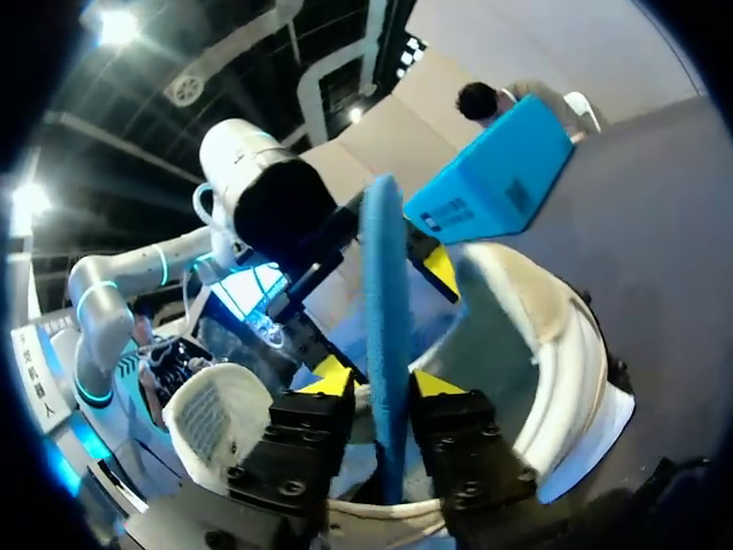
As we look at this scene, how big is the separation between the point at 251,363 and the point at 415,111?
310.7 centimetres

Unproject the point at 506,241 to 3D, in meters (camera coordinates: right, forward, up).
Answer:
(0.192, 0.336, 0.063)

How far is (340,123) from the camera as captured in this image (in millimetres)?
4540

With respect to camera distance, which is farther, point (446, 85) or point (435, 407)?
point (446, 85)

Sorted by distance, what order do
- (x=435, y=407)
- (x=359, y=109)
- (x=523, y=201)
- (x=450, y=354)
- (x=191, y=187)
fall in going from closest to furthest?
(x=435, y=407)
(x=450, y=354)
(x=523, y=201)
(x=191, y=187)
(x=359, y=109)

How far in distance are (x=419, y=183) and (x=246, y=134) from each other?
221.2cm

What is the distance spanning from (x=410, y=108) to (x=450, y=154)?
670 mm

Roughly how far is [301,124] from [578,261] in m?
5.587

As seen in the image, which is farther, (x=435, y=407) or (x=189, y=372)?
(x=189, y=372)

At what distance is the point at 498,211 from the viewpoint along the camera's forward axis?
321 millimetres

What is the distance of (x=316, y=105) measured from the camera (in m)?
3.952

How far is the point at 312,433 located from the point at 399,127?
2.600 meters

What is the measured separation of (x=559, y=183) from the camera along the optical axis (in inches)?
11.84

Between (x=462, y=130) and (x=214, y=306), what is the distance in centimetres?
303.0

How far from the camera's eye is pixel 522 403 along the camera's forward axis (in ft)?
0.435

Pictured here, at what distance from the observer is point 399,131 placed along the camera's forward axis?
2.101 meters

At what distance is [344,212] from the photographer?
17.6 cm

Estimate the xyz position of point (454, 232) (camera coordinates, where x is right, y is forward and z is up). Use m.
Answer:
(0.152, 0.494, 0.107)

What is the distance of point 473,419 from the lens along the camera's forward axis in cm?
7.2

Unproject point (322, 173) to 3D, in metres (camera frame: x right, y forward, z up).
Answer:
(-0.523, 1.892, 0.934)

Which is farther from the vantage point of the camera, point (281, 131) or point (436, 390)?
point (281, 131)

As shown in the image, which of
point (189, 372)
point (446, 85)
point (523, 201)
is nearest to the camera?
point (523, 201)

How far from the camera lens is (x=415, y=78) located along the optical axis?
1.738 meters
